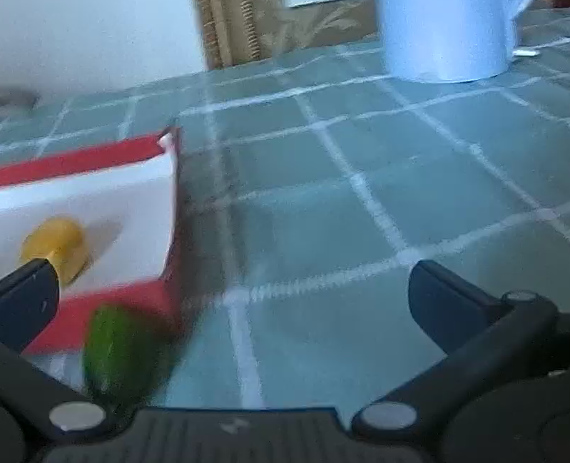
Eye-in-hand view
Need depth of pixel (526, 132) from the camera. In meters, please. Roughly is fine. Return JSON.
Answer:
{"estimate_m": 0.38}
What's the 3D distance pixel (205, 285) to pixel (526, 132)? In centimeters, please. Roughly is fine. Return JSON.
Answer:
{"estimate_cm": 27}
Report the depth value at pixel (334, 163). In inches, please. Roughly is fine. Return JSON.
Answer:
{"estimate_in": 15}
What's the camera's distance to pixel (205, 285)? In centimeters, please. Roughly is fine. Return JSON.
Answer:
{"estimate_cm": 28}
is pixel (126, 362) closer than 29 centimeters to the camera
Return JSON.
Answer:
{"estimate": true}
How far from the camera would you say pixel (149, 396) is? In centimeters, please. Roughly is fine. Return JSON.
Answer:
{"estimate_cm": 21}
